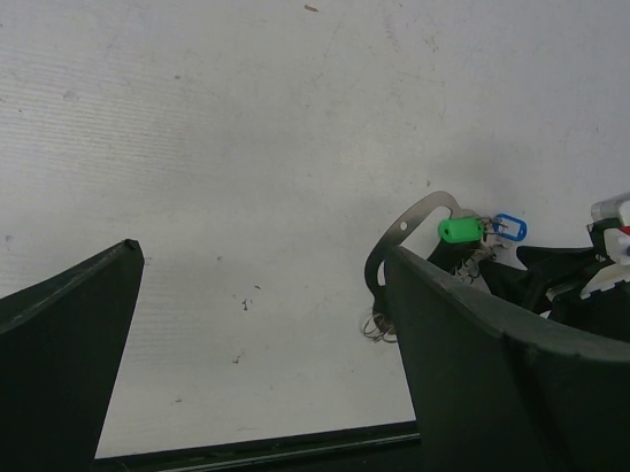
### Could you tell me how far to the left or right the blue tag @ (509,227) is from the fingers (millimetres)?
right: 240 mm

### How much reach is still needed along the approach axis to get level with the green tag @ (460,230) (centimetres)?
16.7 cm

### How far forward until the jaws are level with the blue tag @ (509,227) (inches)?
7.5 in

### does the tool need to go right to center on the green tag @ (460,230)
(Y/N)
Y

